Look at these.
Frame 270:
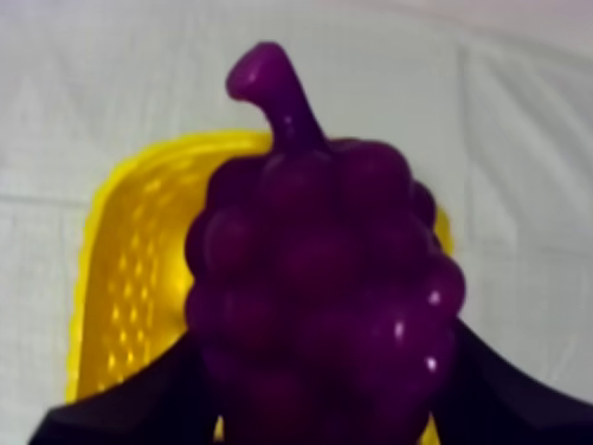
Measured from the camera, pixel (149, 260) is 26.6cm away.
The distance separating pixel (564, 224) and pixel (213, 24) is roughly 33.1cm.
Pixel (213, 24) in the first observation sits 34.3cm from the camera.
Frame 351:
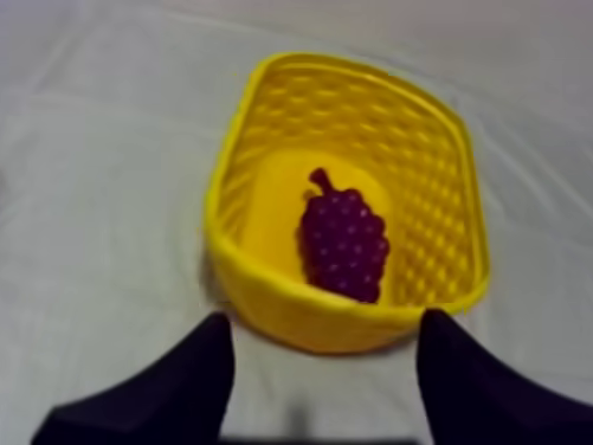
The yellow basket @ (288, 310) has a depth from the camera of 24.7cm.
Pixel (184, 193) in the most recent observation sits 37.3cm from the camera.
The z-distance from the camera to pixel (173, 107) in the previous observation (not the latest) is 32.8cm.
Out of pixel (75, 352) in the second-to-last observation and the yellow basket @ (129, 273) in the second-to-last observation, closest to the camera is pixel (75, 352) in the second-to-last observation.
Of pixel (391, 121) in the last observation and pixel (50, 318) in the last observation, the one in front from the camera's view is pixel (50, 318) in the last observation.
